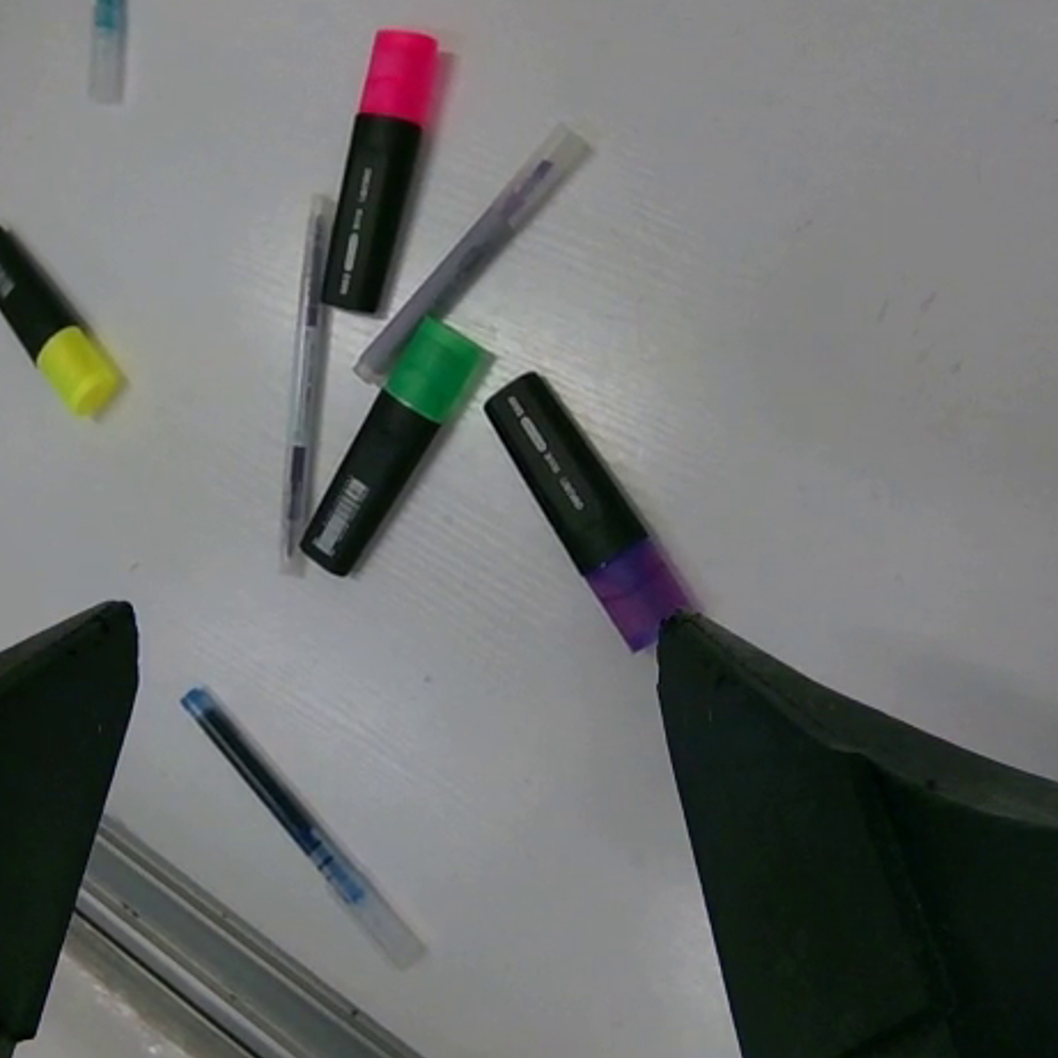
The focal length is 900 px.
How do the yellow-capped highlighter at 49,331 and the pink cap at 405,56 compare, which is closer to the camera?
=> pink cap
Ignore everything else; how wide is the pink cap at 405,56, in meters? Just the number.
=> 0.025
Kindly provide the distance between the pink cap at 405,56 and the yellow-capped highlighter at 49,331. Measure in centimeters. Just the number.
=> 19.4
